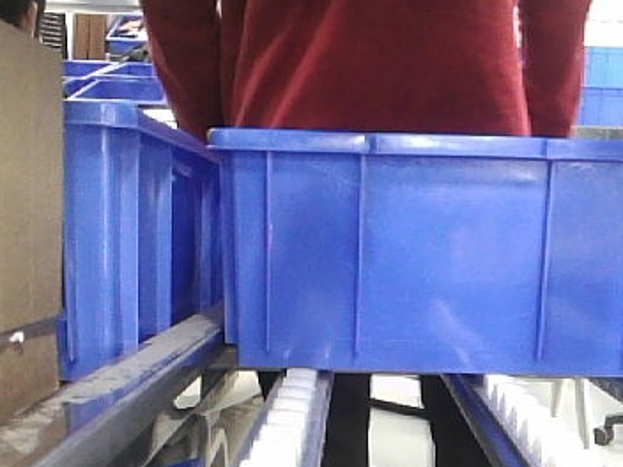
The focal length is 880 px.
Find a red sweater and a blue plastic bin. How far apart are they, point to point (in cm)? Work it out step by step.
Red sweater: pixel (365, 48), depth ≈ 87.5 cm
Blue plastic bin: pixel (453, 253), depth ≈ 63.6 cm
Difference across the image ≈ 24.3 cm
Depth difference = 87.5 - 63.6 = 23.9 cm
Distance = √(difference across the image² + depth difference²) = √(24.3² + 23.9²) = 34.1 cm
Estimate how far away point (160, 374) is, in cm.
56.4
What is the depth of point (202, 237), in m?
0.914
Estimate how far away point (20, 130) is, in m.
0.432
